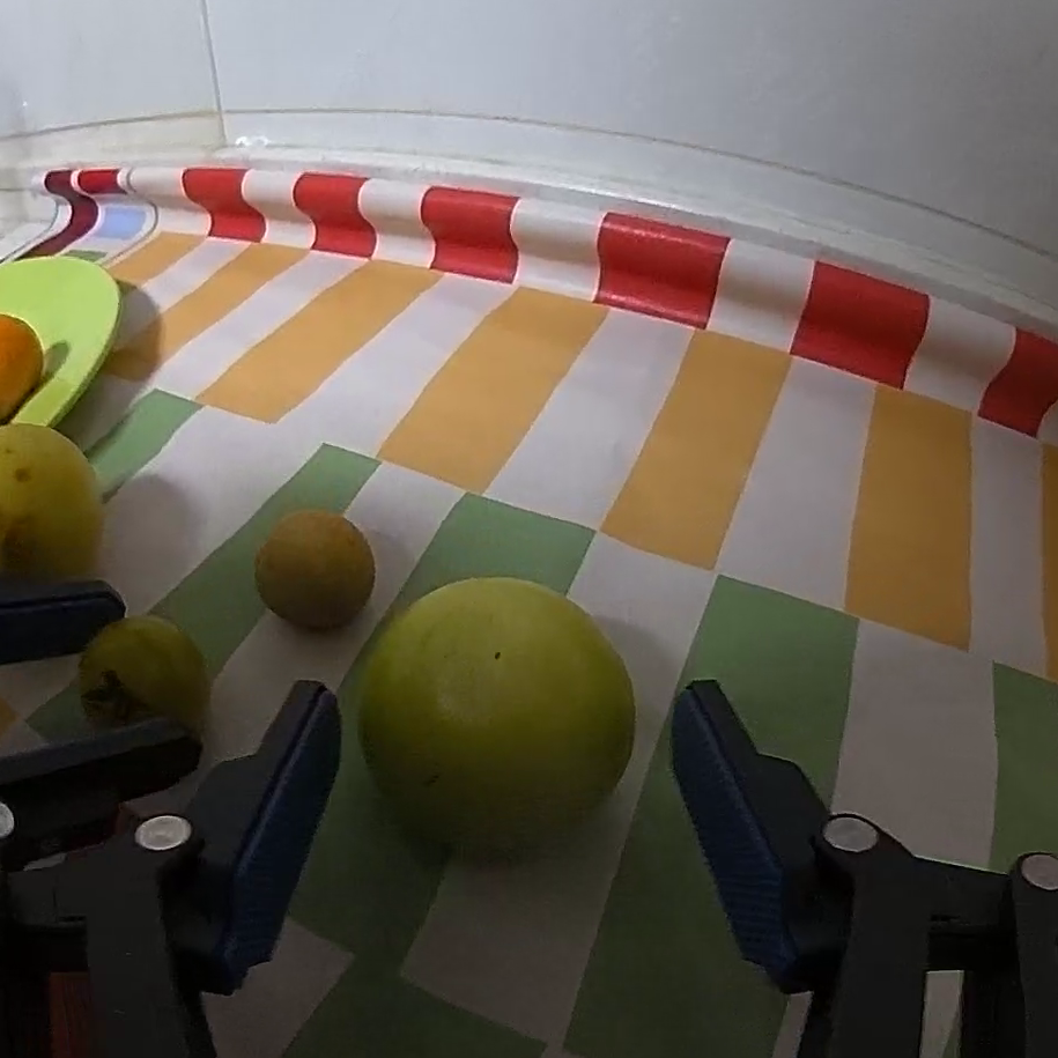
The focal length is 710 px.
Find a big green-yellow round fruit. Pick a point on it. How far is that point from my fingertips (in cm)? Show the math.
Where the fingertips would meet: pixel (511, 698), depth ≈ 12.9 cm
Big green-yellow round fruit: pixel (496, 714), depth ≈ 10.3 cm
Forward = object depth − fingertip depth = 10.3 − 12.9 = -2.6 cm
Right of the fingertips ≈ -0.2 cm
Down from the fingertips ≈ -0.5 cm
Total distance = √(forward² + right² + down²) = √((-2.6)² + (-0.2)² + (-0.5)²) = 2.7 cm
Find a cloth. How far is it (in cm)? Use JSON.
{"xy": [727, 424], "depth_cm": 21.4}
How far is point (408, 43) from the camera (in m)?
0.243
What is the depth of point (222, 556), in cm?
17.8
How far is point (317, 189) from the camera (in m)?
0.274
